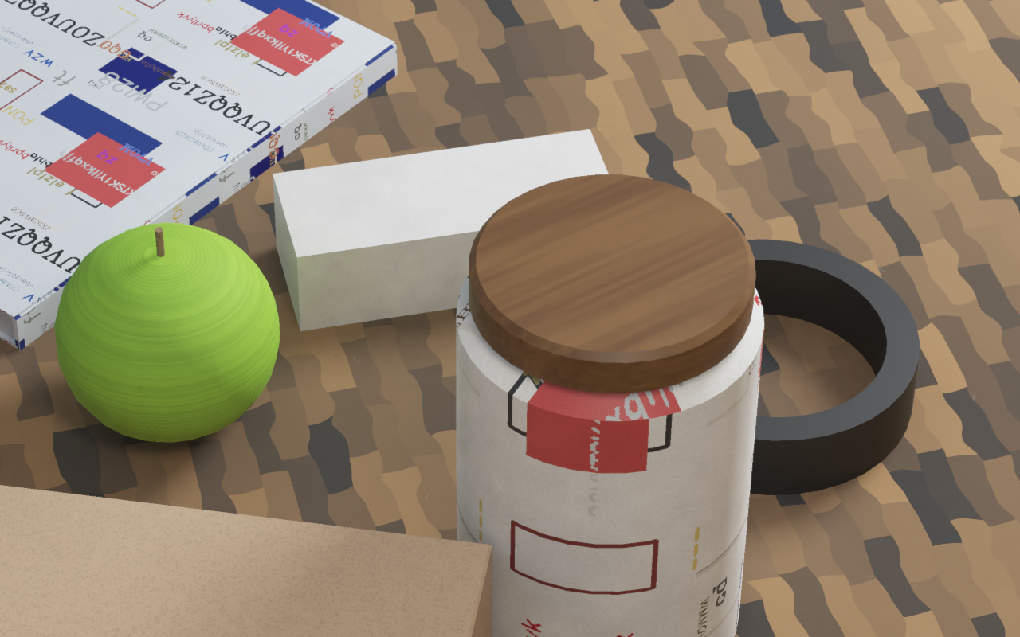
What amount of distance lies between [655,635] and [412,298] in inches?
7.66

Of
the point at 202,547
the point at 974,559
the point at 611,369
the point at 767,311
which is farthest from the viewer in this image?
the point at 767,311

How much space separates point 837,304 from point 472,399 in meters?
0.21

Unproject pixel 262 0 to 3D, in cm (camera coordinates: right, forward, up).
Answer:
(-9.2, 116.1, 11.8)

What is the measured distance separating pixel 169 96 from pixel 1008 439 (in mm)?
324

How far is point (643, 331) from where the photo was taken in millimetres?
833

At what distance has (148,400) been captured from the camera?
967 millimetres

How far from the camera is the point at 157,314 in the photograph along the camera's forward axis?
961 millimetres

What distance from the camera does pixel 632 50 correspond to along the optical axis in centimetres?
116.4

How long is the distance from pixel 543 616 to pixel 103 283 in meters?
0.18

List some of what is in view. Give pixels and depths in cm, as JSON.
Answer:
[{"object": "jar", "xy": [609, 409], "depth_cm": 83.7}]

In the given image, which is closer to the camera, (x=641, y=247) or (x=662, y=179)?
(x=641, y=247)

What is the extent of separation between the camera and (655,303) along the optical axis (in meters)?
0.84

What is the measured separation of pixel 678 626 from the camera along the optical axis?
0.90 m

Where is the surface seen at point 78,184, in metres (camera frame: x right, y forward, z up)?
(-0.149, 1.079, 0.046)

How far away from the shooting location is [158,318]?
3.153 feet

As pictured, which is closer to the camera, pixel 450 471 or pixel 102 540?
pixel 102 540

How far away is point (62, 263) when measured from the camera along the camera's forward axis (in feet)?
3.44
